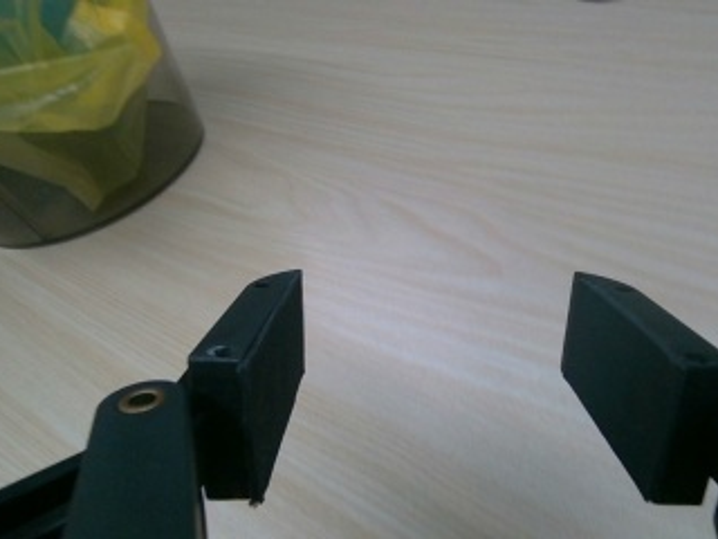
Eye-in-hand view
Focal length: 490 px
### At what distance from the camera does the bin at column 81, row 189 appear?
0.245 meters.

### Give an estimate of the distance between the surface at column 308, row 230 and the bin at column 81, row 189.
0.115 meters.

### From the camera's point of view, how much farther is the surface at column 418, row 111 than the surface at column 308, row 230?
0.049 meters.

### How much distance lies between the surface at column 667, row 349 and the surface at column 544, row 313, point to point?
0.105 meters.

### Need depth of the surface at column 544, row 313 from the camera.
0.171 meters.

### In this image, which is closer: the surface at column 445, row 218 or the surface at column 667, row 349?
The surface at column 667, row 349.

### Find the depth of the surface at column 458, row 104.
0.272 meters.

